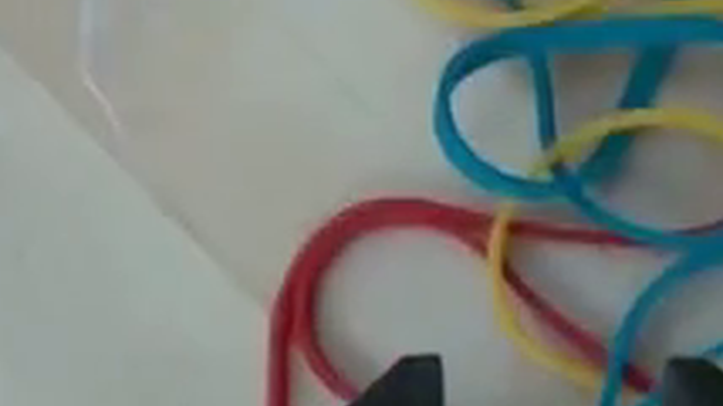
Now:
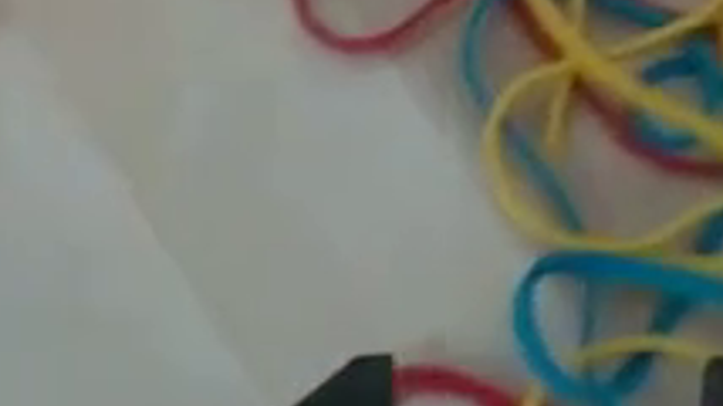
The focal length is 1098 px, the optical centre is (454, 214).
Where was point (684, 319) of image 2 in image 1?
[662, 81]
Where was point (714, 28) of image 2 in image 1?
out of view
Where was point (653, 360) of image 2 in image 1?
[634, 137]
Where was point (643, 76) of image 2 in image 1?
out of view
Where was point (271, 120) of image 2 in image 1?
out of view
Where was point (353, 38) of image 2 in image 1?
out of view
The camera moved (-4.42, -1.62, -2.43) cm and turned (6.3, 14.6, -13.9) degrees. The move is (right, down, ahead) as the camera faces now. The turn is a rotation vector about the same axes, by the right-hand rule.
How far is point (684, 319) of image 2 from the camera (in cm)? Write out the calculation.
Match in image 1: (662, 81)
Lens distortion: small
With the camera's turn undone = (662, 81) rotated by (-6.3, -14.6, 13.9) degrees = (392, 222)
Shift in x = 392 - 684 = -292 px
Pixels from centre = 392 - 454 = -62 px
Depth = (focal length * move right - pixels from centre * move ahead) / shift = (1098 * (-4.42) - (-62) * (-2.43)) / (-292) = (-4853.16 - 150.66) / (-292) = -5003.82 / (-292) = 17.1 cm
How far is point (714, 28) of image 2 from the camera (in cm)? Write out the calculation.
Match in image 1: out of view, so can't triangulate
Estimated depth ~ 18.6 cm
